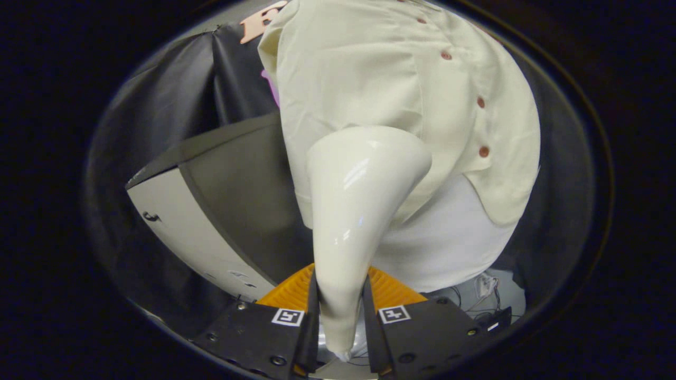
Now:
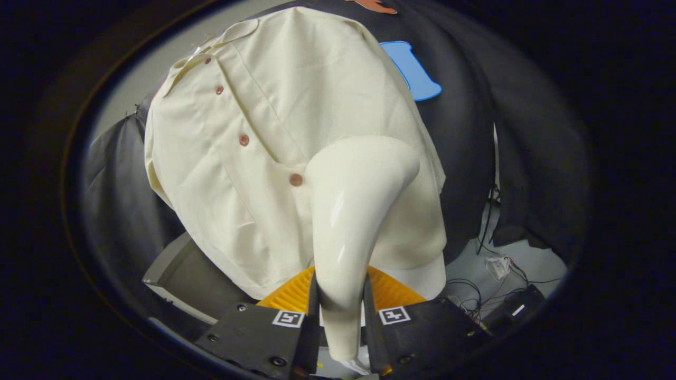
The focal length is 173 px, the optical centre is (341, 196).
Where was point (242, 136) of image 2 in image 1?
[443, 54]
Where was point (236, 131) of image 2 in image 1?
[439, 49]
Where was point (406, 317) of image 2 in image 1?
on the gripper
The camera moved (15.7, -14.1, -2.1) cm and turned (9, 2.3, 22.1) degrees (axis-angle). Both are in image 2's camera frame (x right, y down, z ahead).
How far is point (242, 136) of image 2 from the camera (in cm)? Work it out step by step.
Same point in image 1: (443, 54)
Lens distortion: too large to triangulate
Depth ≈ 16.7 cm
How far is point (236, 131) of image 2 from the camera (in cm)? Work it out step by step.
Same point in image 1: (439, 49)
Lens distortion: too large to triangulate
Depth ≈ 16.3 cm
